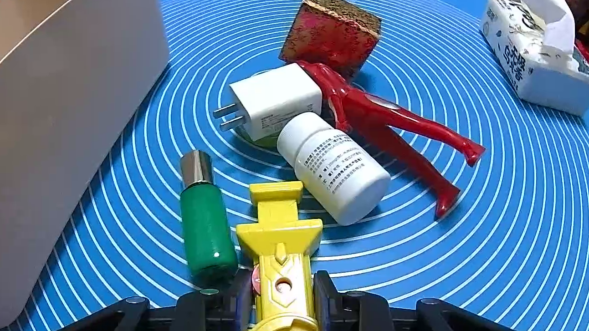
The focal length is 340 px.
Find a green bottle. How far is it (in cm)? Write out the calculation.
Position in the image: (207, 228)
Opposite edges: (181, 225), (227, 214)
Span in the image = sqrt((227 - 181)^2 + (225 - 214)^2) = 47 px
Physical span: about 2.4 cm
Depth = focal length * physical span / span in the image = 340 * 2.4 / 47 = 17.4 cm
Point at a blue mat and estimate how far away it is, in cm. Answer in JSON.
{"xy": [514, 246], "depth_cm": 17.3}
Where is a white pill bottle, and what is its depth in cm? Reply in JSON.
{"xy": [334, 168], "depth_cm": 16.6}
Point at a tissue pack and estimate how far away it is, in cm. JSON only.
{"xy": [537, 63], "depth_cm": 21.1}
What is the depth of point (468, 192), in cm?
19.5
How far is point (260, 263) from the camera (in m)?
0.144
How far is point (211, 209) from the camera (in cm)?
17.0
